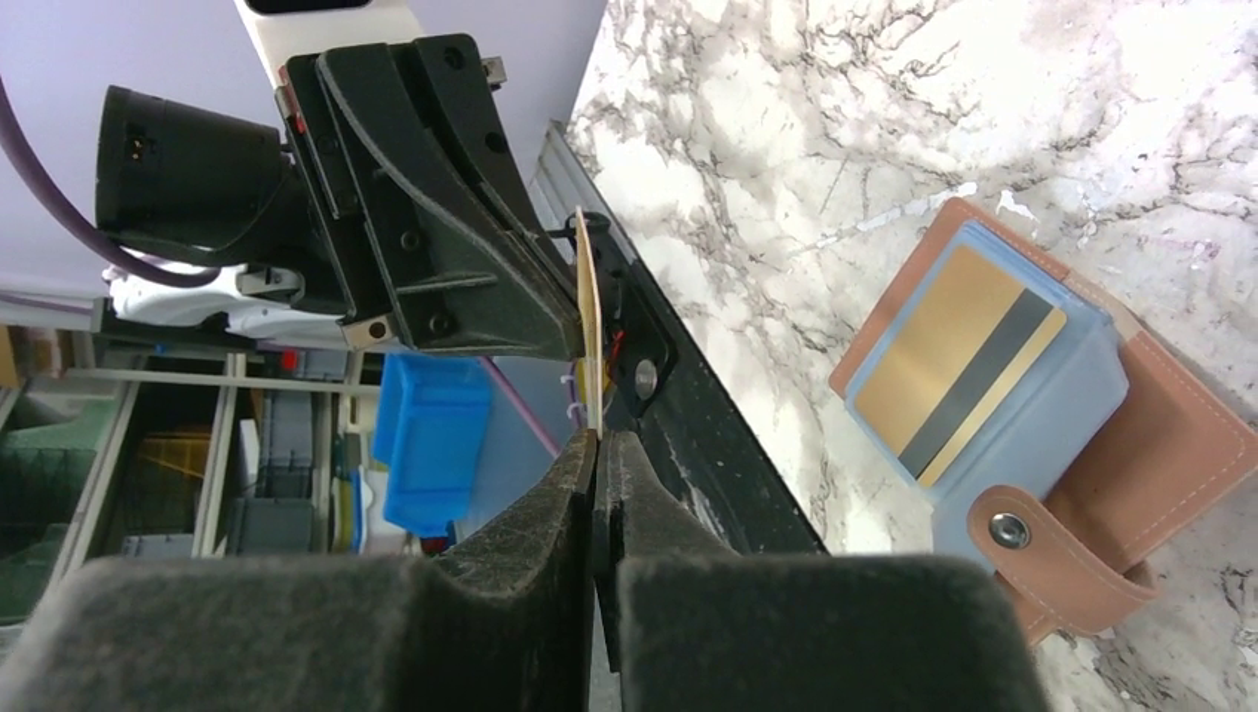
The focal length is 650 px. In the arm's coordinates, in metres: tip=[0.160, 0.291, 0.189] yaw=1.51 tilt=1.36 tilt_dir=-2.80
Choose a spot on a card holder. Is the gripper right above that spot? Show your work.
Card holder: at (1168, 456)
Spot straight below the gripper: (1001, 461)
Error right in the picture ≈ 0.055 m
Error up in the picture ≈ -0.005 m
Picture right, in the arm's axes = (cos(yaw), sin(yaw)) = (cos(1.51), sin(1.51)) = (0.061, 0.998)
Picture up, in the arm's axes = (-sin(yaw), cos(yaw)) = (-0.998, 0.061)
Move = error right × picture right + error up × picture up = 0.055 × (0.061, 0.998) + (-0.005) × (-0.998, 0.061) = (0.008, 0.055) m
Target = tip + move = (0.160, 0.291) + (0.008, 0.055) = (0.168, 0.346) m
Length of the move = √(0.008² + 0.055²) = 0.056 m
Lined up (within 0.02 m)? 0.056 ≥ 0.02, so no
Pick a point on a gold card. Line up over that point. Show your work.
Gold card: at (981, 327)
Spot straight below the gripper: (1001, 461)
Error right in the picture ≈ -0.004 m
Error up in the picture ≈ 0.050 m
Picture right, in the arm's axes = (cos(yaw), sin(yaw)) = (cos(1.51), sin(1.51)) = (0.061, 0.998)
Picture up, in the arm's axes = (-sin(yaw), cos(yaw)) = (-0.998, 0.061)
Move = error right × picture right + error up × picture up = -0.004 × (0.061, 0.998) + 0.050 × (-0.998, 0.061) = (-0.050, -0.001) m
Target = tip + move = (0.160, 0.291) + (-0.050, -0.001) = (0.110, 0.290) m
Length of the move = √((-0.050)² + (-0.001)²) = 0.050 m
Lined up to begin with (within 0.02 m)? 0.050 ≥ 0.02, so no
